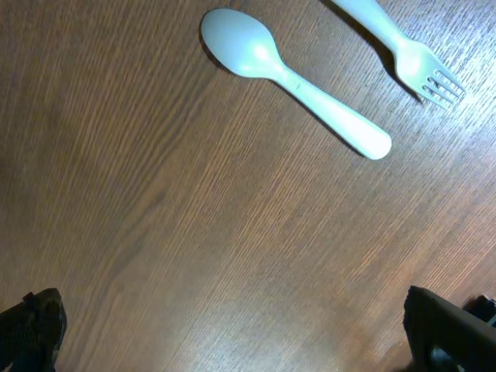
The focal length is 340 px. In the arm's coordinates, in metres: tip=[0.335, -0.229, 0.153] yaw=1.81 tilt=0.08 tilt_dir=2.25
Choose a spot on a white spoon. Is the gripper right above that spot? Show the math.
White spoon: pixel (240, 40)
Going straight down, the gripper lands at: (211, 147)
Error right in the image ≈ 0.019 m
Error up in the image ≈ 0.072 m
Image right, in the arm's axes = (cos(yaw), sin(yaw)) = (cos(1.81), sin(1.81)) = (-0.237, 0.972)
Image up, in the arm's axes = (-sin(yaw), cos(yaw)) = (-0.972, -0.237)
Move = error right × image right + error up × image up = 0.019 × (-0.237, 0.972) + 0.072 × (-0.972, -0.237) = (-0.074, 0.001) m
New position = tip + move = (0.335, -0.229) + (-0.074, 0.001) = (0.261, -0.228) m
Distance to move = √((-0.074)² + 0.001²) = 0.074 m
Lined up (within 0.02 m)? 0.074 ≥ 0.02, so no
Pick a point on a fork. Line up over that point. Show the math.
Fork: pixel (423, 72)
Going straight down, the gripper lands at: (211, 147)
Error right in the image ≈ 0.144 m
Error up in the image ≈ 0.052 m
Image right, in the arm's axes = (cos(yaw), sin(yaw)) = (cos(1.81), sin(1.81)) = (-0.237, 0.972)
Image up, in the arm's axes = (-sin(yaw), cos(yaw)) = (-0.972, -0.237)
Move = error right × image right + error up × image up = 0.144 × (-0.237, 0.972) + 0.052 × (-0.972, -0.237) = (-0.085, 0.128) m
New position = tip + move = (0.335, -0.229) + (-0.085, 0.128) = (0.250, -0.101) m
Distance to move = √((-0.085)² + 0.128²) = 0.154 m
Lined up before the move (within 0.02 m)? 0.154 ≥ 0.02, so no
